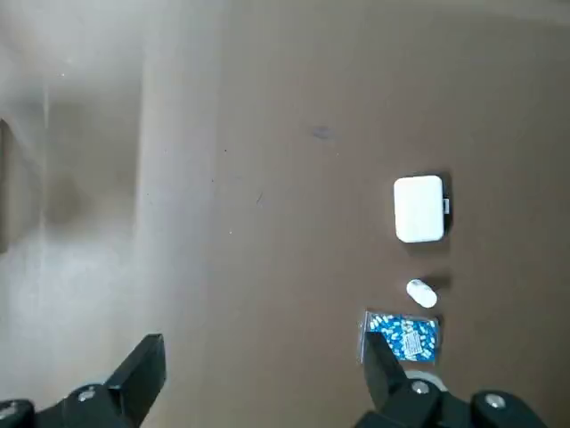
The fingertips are 45 centimetres off the work surface.
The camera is 60 centimetres above the work surface.
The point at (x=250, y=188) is 0 centimetres above the work surface.
